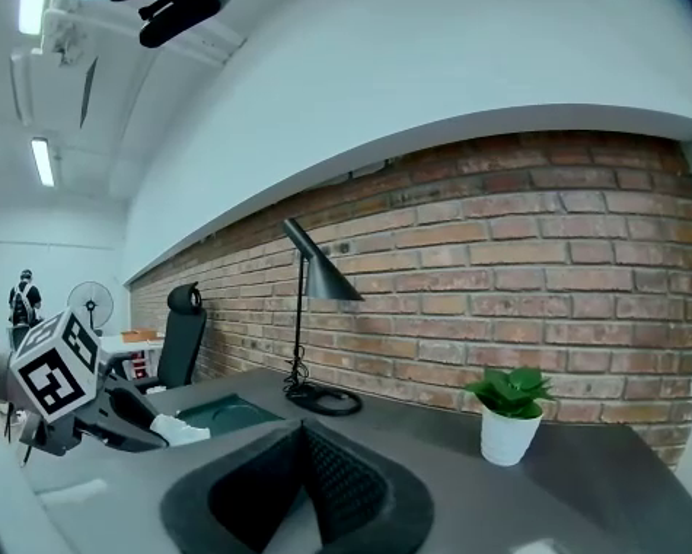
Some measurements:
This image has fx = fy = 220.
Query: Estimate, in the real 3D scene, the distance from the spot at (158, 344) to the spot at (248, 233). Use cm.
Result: 102.9 cm
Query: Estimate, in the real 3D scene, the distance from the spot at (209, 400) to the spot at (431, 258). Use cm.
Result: 72.8 cm
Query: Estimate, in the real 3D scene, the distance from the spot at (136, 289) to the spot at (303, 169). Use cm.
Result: 367.3 cm
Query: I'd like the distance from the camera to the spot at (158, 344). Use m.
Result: 1.092 m
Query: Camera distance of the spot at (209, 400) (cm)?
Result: 47.7 cm
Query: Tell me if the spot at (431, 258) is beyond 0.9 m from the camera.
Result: No
